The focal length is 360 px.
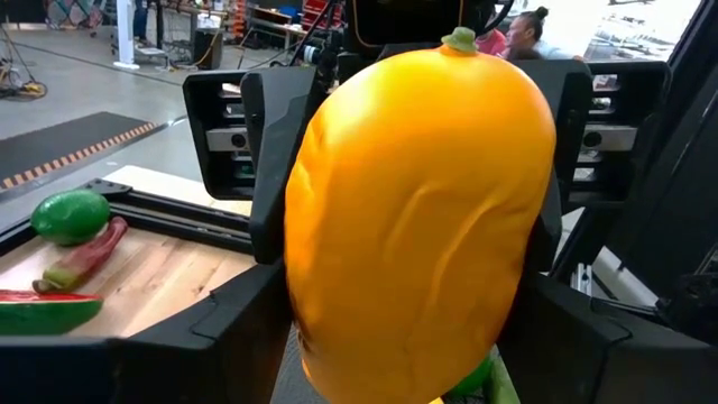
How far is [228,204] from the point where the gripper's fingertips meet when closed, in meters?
0.566

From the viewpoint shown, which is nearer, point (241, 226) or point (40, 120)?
point (241, 226)

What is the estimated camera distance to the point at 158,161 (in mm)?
2578

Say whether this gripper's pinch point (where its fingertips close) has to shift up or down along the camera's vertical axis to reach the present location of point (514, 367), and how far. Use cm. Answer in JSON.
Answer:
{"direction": "down", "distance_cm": 2.0}

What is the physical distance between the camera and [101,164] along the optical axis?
7.715 feet

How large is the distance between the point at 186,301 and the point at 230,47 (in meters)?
5.969

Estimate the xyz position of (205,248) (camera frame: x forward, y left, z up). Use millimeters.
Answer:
(529, 227, -64)

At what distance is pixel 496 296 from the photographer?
80mm

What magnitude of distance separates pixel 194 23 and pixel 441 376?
6093 millimetres

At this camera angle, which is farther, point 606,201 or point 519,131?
point 606,201

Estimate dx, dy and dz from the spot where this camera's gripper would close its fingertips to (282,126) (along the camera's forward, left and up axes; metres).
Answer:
(0.003, 0.035, 0.043)

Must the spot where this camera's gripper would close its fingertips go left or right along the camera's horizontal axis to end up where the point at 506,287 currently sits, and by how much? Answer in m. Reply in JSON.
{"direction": "right", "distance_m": 0.022}

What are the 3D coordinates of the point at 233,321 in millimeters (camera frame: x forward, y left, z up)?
(63, 22, -20)

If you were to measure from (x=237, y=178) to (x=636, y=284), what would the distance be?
320.0cm

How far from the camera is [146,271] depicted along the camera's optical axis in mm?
462

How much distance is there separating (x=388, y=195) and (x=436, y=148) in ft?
0.042

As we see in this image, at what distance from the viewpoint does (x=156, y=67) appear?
189.79 inches

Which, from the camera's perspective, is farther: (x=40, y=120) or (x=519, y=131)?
(x=40, y=120)

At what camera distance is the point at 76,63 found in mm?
4255

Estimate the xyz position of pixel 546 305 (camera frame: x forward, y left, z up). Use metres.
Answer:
(0.074, -0.038, -0.021)

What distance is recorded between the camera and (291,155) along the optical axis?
0.103 m

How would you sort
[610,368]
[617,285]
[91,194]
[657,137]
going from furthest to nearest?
[617,285], [91,194], [657,137], [610,368]

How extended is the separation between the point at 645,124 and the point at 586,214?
38.8 cm

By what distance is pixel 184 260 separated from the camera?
1.621ft

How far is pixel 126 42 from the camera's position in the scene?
4515 millimetres

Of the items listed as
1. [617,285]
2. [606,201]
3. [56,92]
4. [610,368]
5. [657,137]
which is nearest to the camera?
[610,368]

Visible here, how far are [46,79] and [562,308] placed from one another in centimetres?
485.8
